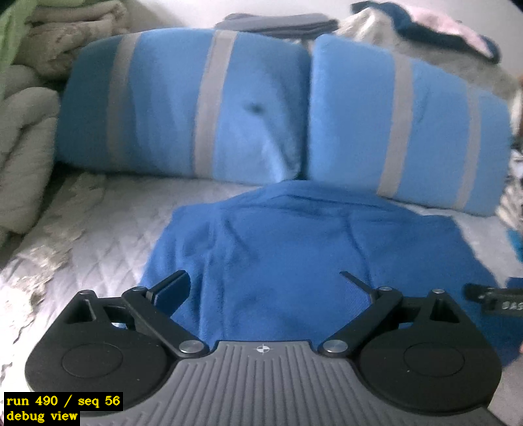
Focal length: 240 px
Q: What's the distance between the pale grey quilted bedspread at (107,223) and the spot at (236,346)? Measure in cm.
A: 42
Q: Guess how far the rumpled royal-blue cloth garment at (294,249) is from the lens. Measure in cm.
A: 30
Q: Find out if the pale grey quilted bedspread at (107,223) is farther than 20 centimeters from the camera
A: Yep.
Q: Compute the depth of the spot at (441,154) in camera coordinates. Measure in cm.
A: 41
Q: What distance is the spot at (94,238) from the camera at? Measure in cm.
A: 34
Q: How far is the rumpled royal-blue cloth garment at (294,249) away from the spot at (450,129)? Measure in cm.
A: 45
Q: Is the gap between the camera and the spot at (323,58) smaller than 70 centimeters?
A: Yep.
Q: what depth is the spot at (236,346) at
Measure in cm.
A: 6
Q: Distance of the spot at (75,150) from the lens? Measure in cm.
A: 39
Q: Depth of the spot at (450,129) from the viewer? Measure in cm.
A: 39
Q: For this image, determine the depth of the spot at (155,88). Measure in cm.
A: 38
